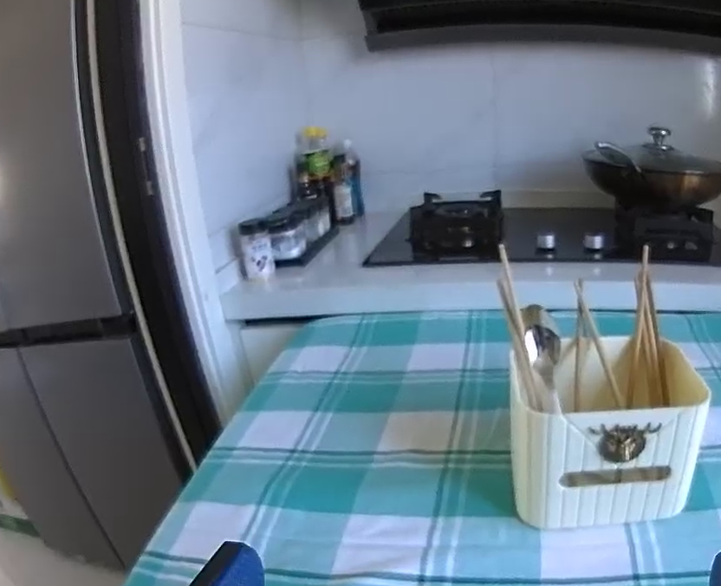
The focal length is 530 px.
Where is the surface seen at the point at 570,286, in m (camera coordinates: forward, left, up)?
(0.805, -0.330, 0.017)

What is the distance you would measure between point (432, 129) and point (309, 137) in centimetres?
31.2

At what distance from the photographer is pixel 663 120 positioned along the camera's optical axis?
3.826ft

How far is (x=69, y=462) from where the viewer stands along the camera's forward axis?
4.015 feet

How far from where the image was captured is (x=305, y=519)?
1.580 feet

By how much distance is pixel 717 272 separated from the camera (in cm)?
78.2

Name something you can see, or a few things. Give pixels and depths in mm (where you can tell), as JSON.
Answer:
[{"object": "cream ribbed utensil holder", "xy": [610, 452], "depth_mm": 372}, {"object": "fridge", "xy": [12, 239]}, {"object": "metal spoon", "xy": [541, 343], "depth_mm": 472}]

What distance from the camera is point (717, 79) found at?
1080mm

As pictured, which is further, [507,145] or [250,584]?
[507,145]

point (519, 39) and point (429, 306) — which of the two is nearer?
point (429, 306)

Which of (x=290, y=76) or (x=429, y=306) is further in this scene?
(x=290, y=76)

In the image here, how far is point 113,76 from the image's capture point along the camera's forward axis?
31.17 inches

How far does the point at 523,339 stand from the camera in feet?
1.54

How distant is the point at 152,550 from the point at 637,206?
3.293 feet

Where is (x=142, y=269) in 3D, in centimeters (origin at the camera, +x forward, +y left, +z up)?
(91.6, 39.6, 5.6)

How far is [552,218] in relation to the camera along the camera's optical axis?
45.79 inches

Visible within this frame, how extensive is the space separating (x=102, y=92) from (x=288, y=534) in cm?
77.4

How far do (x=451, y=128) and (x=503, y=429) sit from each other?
96.4 cm
